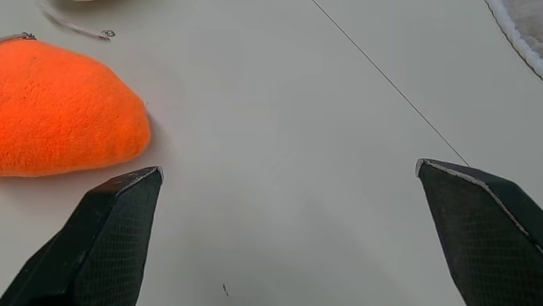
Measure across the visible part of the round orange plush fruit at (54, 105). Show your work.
Real span ≈ 6.3 cm
Edges: (54, 46), (54, 173)
Apparent span = 173 − 46 = 127 px
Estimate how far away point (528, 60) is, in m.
0.31
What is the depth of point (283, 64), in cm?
26.0
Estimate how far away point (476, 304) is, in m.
0.08
